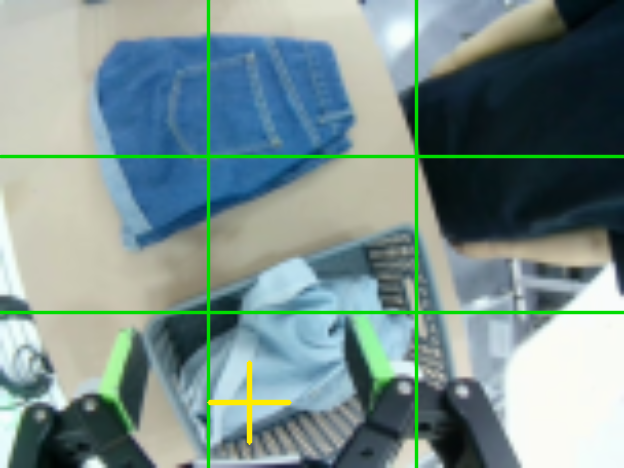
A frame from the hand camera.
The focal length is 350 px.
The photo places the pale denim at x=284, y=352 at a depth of 30.9 centimetres.
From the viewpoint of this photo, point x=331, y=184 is 47.9 centimetres away.
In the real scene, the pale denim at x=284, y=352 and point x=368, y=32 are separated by 49.9 centimetres, point to point.
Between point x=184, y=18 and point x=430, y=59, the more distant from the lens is point x=430, y=59.
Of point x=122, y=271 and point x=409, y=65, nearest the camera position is point x=122, y=271.
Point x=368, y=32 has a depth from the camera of 50.4 centimetres.
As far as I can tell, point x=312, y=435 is 36.9 centimetres from the camera.
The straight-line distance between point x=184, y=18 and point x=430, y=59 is 149.9 centimetres.
